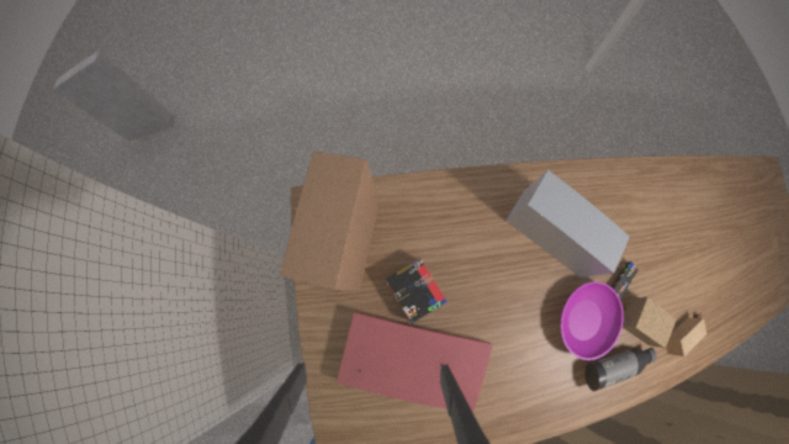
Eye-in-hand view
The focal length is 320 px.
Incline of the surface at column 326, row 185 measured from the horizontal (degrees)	0
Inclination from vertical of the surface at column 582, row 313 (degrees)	90
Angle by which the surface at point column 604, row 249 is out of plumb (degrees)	90
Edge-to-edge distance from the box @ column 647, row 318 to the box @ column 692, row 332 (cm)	3.8
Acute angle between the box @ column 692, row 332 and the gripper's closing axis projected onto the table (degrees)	21
